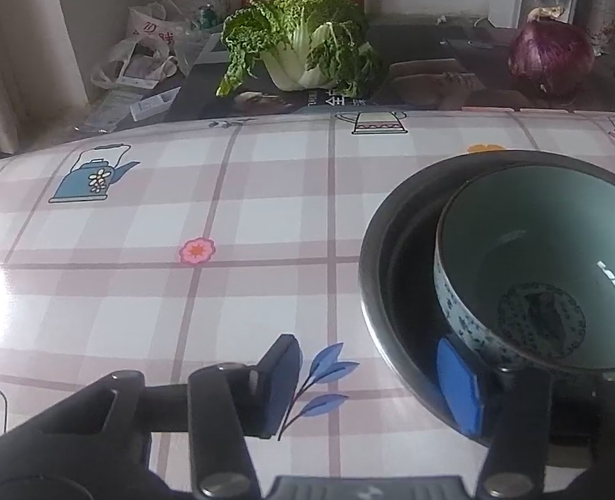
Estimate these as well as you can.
In camera coordinates, the surface at (391, 114) has a depth of 37.3 centimeters.
The estimated depth of the tablecloth at (119, 245) from the camera is 28.4 centimeters.
Weighing the surface at (465, 30) against the teal ceramic bowl at (589, 245) for camera distance, the nearer is the teal ceramic bowl at (589, 245).
The camera sees the steel bowl at (382, 310) at a depth of 17.6 centimeters.
The surface at (542, 310) is at a depth of 19.6 centimeters.
The distance from the camera to the surface at (493, 460) is 6.4 centimeters.
In this image, the depth of the surface at (173, 80) is roughly 147.0 centimeters.
As for the surface at (89, 86) and the surface at (358, 130), the farther away is the surface at (89, 86).
